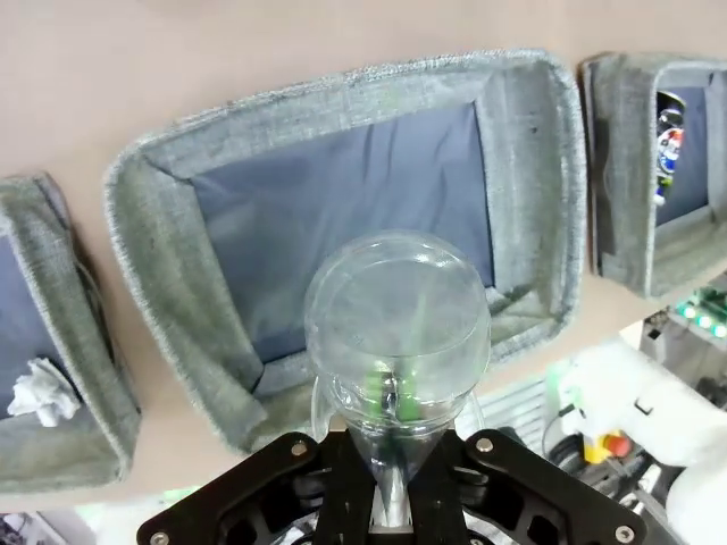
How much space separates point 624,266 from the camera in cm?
33.4

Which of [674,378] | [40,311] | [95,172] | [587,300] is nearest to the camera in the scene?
[40,311]

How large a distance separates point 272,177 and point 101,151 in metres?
0.125

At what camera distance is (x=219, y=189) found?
0.260 meters

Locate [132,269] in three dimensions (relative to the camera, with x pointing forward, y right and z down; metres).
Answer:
(0.184, -0.119, -0.005)

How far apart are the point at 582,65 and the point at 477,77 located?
0.129 metres

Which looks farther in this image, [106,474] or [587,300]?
[587,300]

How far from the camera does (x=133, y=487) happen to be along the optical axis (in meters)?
0.337

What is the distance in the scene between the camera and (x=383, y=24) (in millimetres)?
254

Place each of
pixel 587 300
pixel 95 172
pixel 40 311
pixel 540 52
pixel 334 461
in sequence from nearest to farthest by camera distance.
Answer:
pixel 334 461 < pixel 40 311 < pixel 540 52 < pixel 95 172 < pixel 587 300

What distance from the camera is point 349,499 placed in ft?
0.275

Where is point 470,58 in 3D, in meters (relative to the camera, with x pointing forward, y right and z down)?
(0.197, 0.055, -0.120)

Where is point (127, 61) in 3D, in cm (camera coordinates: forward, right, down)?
(21.6, -16.2, -14.7)

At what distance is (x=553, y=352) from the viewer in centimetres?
41.8

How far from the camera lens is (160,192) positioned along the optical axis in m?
0.237

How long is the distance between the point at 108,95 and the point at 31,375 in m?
0.221

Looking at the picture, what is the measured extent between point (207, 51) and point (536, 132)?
0.240 metres

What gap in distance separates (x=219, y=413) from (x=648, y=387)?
0.583 m

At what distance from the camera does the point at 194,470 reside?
1.144 ft

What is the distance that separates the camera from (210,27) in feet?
0.737

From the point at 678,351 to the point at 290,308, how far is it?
277.6cm

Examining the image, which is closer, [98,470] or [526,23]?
[98,470]

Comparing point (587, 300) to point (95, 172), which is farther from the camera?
point (587, 300)
